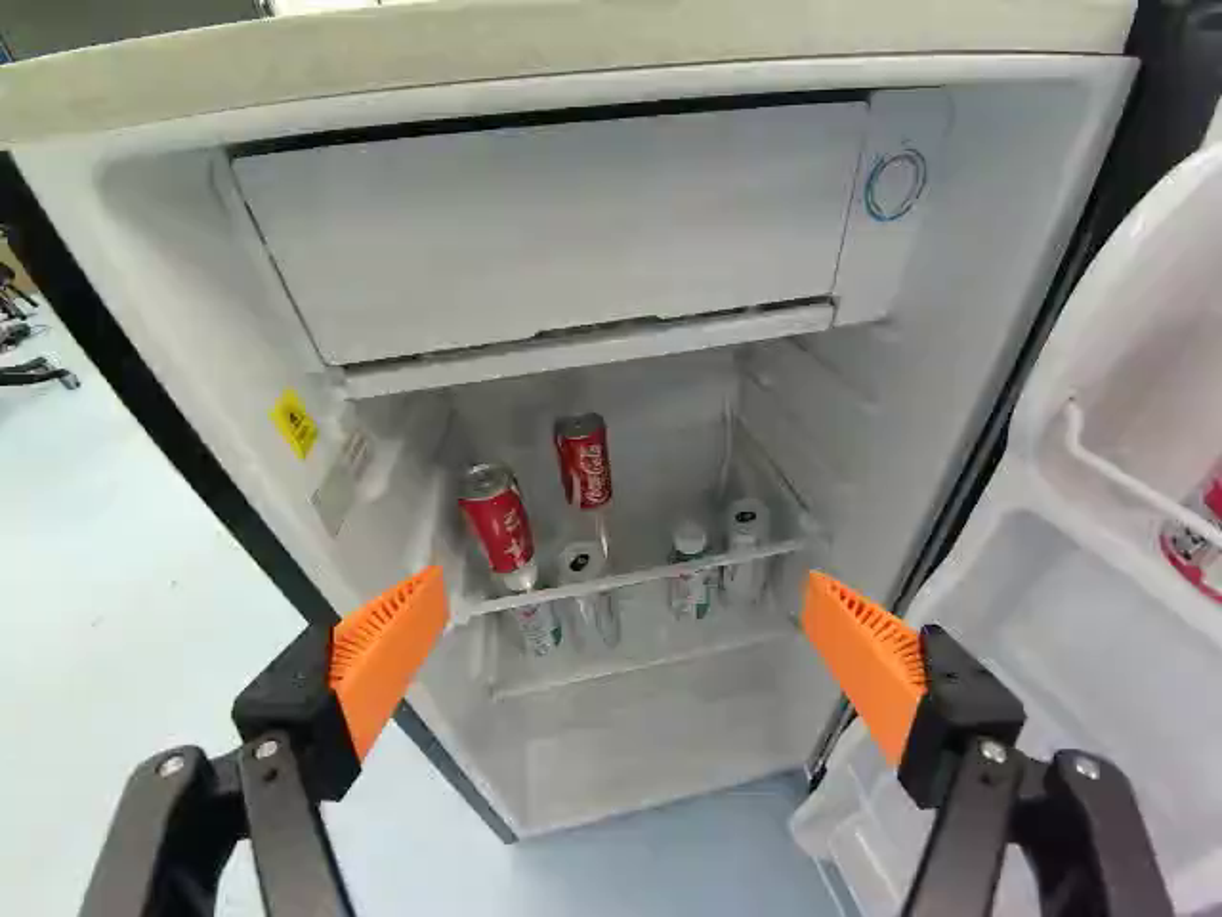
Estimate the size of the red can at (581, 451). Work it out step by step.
Real size ~ 10.9 cm
Edge pixels: (578, 416), (587, 509)
Size in the image = sqrt((587 - 578)**2 + (509 - 416)**2) = 93 px
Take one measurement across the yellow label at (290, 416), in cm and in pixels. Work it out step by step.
Real size ~ 3.0 cm
Edge pixels: (279, 399), (310, 447)
Size in the image = sqrt((310 - 279)**2 + (447 - 399)**2) = 57 px
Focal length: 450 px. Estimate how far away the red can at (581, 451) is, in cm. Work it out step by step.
Depth = focal length * real size / size in the image = 450 * 10.9 / 93 = 52.7 cm
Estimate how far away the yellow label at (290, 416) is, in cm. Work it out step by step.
Depth = focal length * real size / size in the image = 450 * 3.0 / 57 = 23.7 cm
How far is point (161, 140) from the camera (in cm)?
14.0
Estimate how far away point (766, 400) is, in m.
0.56
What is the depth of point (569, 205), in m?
0.24
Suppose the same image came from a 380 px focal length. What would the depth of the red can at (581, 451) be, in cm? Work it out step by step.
Depth = focal length * real size / size in the image = 380 * 10.9 / 93 = 44.5 cm
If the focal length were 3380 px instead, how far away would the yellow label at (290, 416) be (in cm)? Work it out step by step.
Depth = focal length * real size / size in the image = 3380 * 3.0 / 57 = 177.9 cm
